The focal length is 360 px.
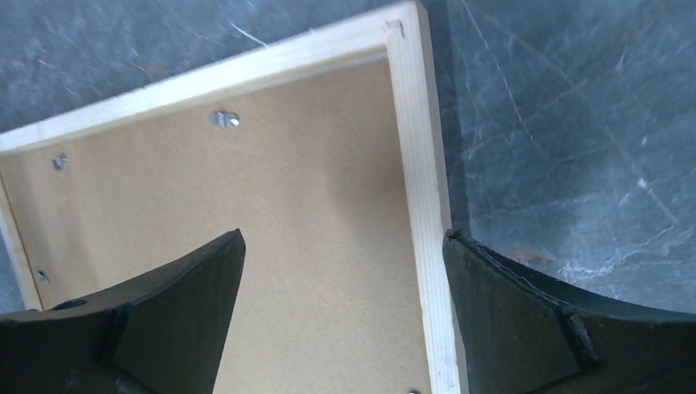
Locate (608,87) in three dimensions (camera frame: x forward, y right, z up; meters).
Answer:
(0.136, 0.102, 0.043)

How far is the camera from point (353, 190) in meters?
0.19

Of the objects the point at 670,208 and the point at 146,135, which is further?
the point at 146,135

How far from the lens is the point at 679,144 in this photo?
0.431ft

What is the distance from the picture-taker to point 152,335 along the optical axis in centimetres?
7.8

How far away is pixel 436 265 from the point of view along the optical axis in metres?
0.17

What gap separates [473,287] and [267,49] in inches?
5.81

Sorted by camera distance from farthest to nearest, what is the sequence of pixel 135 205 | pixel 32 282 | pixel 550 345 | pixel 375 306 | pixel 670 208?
pixel 32 282 → pixel 135 205 → pixel 375 306 → pixel 670 208 → pixel 550 345

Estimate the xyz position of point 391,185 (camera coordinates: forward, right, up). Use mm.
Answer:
(182, 23, 7)

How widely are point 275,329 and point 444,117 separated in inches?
6.92

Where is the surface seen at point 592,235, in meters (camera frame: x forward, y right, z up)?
(0.149, 0.105, -0.016)

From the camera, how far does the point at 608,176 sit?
0.468 ft

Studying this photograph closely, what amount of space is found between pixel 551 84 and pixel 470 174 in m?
0.05

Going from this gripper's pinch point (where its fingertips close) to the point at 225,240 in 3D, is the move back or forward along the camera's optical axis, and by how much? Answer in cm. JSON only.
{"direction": "back", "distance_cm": 2.1}

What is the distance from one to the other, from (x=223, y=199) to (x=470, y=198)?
15.6 cm

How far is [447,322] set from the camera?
0.17 m

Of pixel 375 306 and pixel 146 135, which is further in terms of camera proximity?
pixel 146 135

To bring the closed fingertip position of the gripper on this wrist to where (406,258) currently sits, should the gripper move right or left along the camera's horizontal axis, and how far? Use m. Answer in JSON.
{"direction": "right", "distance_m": 0.034}

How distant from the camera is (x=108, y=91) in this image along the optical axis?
26.6 cm

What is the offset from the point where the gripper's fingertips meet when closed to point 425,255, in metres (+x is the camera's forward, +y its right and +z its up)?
(0.019, 0.039, -0.010)

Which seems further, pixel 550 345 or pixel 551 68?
pixel 551 68

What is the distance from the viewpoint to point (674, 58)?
0.13 m

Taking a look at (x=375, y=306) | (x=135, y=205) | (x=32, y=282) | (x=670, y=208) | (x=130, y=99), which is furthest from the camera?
(x=32, y=282)

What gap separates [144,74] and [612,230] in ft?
0.94

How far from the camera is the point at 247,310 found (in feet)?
0.82

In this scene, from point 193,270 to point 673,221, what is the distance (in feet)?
0.57

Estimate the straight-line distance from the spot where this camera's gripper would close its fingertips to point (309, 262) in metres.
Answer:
0.07
